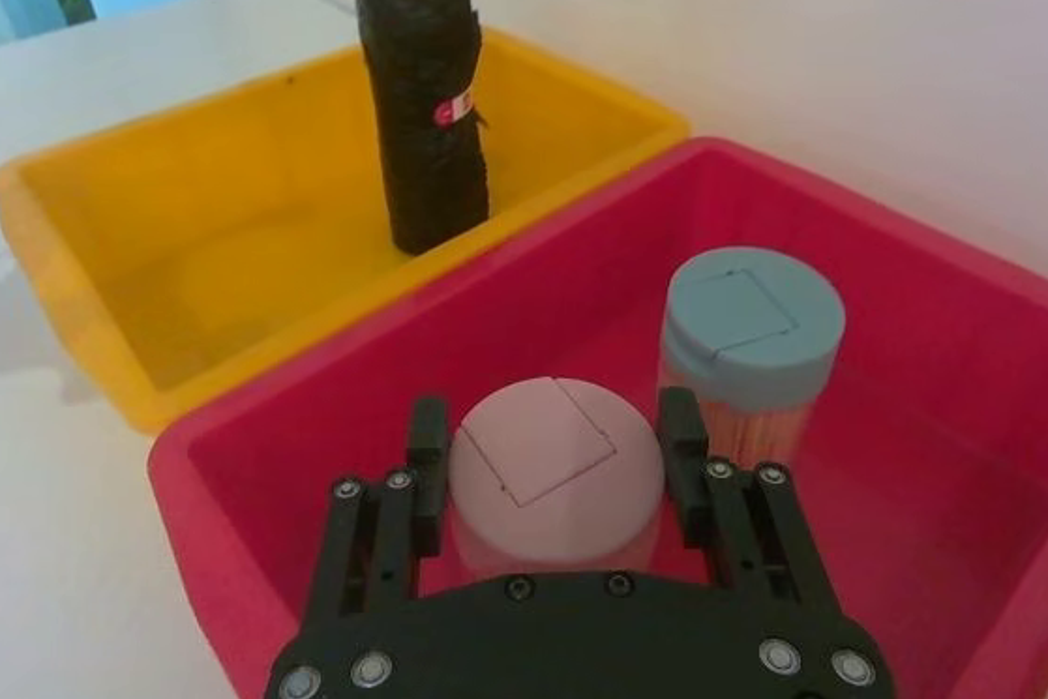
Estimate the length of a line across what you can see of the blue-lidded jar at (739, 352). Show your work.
Real span ≈ 4.7 cm
Opposite edges: (662, 330), (827, 378)
Span in pixels = √((827 - 662)² + (378 - 330)²) = 172 px
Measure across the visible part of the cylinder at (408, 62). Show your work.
Real span ≈ 4.6 cm
Opposite edges: (368, 69), (479, 51)
Span in pixels = √((479 - 368)² + (69 - 51)²) = 112 px
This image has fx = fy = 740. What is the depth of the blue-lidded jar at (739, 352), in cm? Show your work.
Depth = focal length · real span / span in pixels = 740 · 4.7 / 172 = 20.2 cm
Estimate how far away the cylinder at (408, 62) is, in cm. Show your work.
Depth = focal length · real span / span in pixels = 740 · 4.6 / 112 = 30.4 cm
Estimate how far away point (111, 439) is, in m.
0.283
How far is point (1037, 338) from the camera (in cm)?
23.4
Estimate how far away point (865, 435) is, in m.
0.274
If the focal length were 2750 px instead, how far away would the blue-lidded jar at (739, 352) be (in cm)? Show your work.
Depth = focal length · real span / span in pixels = 2750 · 4.7 / 172 = 75.1 cm
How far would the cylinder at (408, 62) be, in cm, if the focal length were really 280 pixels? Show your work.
Depth = focal length · real span / span in pixels = 280 · 4.6 / 112 = 11.5 cm
